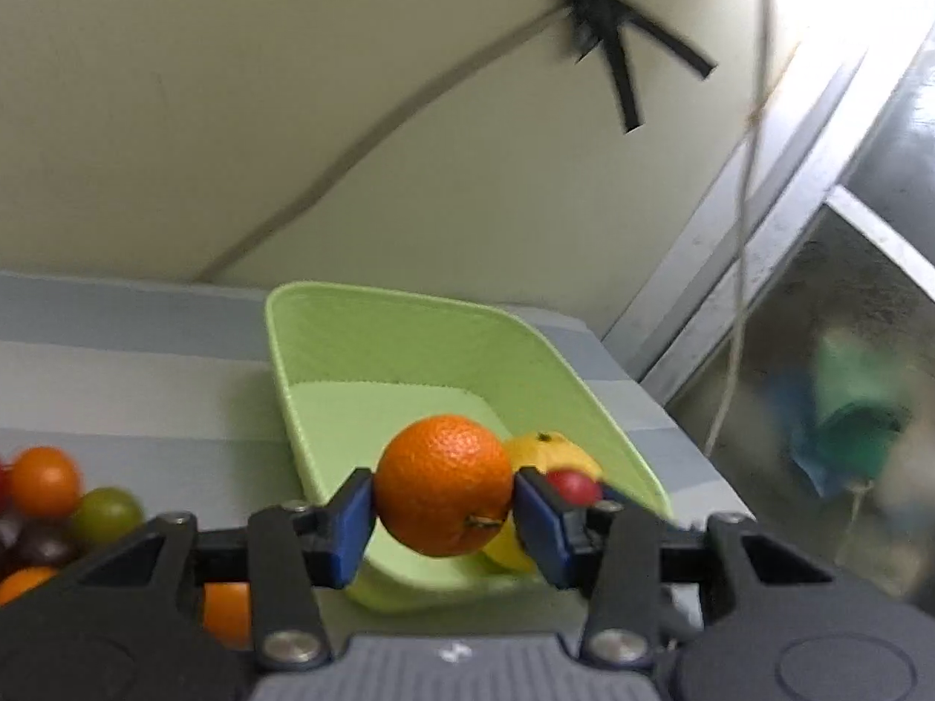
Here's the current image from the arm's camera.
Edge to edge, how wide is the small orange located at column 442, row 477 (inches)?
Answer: 1.3 in
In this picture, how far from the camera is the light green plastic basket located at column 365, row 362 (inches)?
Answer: 12.3 in
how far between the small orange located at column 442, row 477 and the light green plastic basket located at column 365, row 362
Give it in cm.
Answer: 19.0 cm
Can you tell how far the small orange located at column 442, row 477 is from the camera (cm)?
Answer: 12.9 cm
